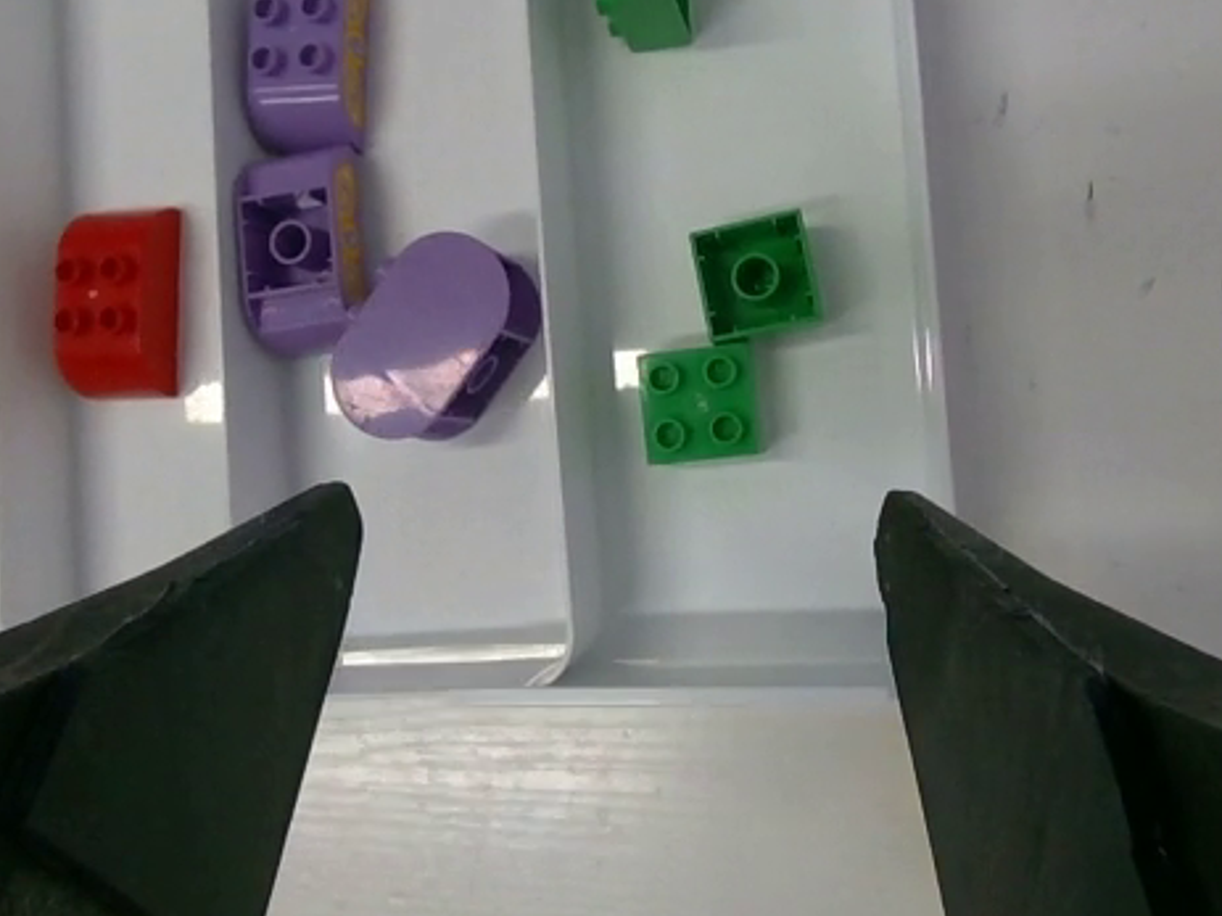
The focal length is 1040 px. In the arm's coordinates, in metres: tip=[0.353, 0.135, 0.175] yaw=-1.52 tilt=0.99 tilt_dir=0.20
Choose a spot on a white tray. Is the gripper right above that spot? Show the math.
White tray: pixel (22, 67)
Spot straight below the gripper: (756, 499)
Error right in the image: about -0.241 m
Error up in the image: about 0.141 m
Image right, in the arm's axes = (cos(yaw), sin(yaw)) = (cos(-1.52), sin(-1.52)) = (0.051, -0.999)
Image up, in the arm's axes = (-sin(yaw), cos(yaw)) = (0.999, 0.051)
Move = error right * image right + error up * image up = -0.241 * (0.051, -0.999) + 0.141 * (0.999, 0.051) = (0.129, 0.248) m
Target = tip + move = (0.353, 0.135) + (0.129, 0.248) = (0.482, 0.383) m
Distance to move = sqrt(0.129^2 + 0.248^2) = 0.280 m
Lined up (within 0.02 m)? 0.280 >= 0.02, so no
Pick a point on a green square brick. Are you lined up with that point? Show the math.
Green square brick: pixel (695, 392)
Spot straight below the gripper: (756, 499)
Error right in the image: about -0.014 m
Error up in the image: about 0.030 m
Image right, in the arm's axes = (cos(yaw), sin(yaw)) = (cos(-1.52), sin(-1.52)) = (0.051, -0.999)
Image up, in the arm's axes = (-sin(yaw), cos(yaw)) = (0.999, 0.051)
Move = error right * image right + error up * image up = -0.014 * (0.051, -0.999) + 0.030 * (0.999, 0.051) = (0.029, 0.016) m
Target = tip + move = (0.353, 0.135) + (0.029, 0.016) = (0.382, 0.151) m
Distance to move = sqrt(0.029^2 + 0.016^2) = 0.033 m
Lined up (within 0.02 m)? 0.033 >= 0.02, so no
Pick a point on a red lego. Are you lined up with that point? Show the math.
Red lego: pixel (120, 260)
Spot straight below the gripper: (756, 499)
Error right in the image: about -0.195 m
Error up in the image: about 0.073 m
Image right, in the arm's axes = (cos(yaw), sin(yaw)) = (cos(-1.52), sin(-1.52)) = (0.051, -0.999)
Image up, in the arm's axes = (-sin(yaw), cos(yaw)) = (0.999, 0.051)
Move = error right * image right + error up * image up = -0.195 * (0.051, -0.999) + 0.073 * (0.999, 0.051) = (0.063, 0.199) m
Target = tip + move = (0.353, 0.135) + (0.063, 0.199) = (0.416, 0.334) m
Distance to move = sqrt(0.063^2 + 0.199^2) = 0.209 m
Lined up (within 0.02 m)? 0.209 >= 0.02, so no
